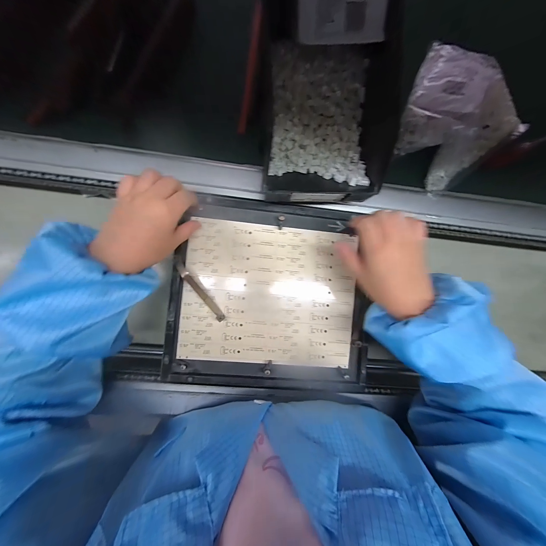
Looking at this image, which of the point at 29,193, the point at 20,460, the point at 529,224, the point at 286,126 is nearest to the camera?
the point at 20,460

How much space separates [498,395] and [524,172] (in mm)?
443

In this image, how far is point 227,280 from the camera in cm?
34.7

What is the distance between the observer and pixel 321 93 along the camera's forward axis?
0.318 m

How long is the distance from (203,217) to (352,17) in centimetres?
29.6

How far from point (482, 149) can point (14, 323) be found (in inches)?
24.41

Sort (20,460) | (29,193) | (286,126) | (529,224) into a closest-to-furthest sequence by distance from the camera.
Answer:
(20,460)
(286,126)
(529,224)
(29,193)

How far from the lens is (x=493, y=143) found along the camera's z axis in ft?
1.188

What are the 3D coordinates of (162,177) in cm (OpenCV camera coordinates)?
(-13.5, -11.6, 27.9)

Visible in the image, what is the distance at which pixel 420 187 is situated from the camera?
0.371 metres

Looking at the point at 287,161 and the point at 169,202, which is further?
the point at 287,161

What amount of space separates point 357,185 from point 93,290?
0.335 meters

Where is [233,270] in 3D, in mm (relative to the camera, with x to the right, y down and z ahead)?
(-60, -3, 348)

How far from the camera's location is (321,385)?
1.154 feet

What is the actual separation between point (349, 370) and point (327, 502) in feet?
0.640

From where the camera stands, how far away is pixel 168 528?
0.164m

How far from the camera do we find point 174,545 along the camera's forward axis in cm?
15.5

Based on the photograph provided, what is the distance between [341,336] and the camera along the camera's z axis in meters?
0.360

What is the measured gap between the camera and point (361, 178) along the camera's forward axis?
0.308m

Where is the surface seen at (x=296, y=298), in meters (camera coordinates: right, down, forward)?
(0.036, 0.040, 0.353)

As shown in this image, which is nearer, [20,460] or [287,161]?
[20,460]

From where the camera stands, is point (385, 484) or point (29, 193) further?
point (29, 193)

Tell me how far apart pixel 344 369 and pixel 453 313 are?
18.5 cm
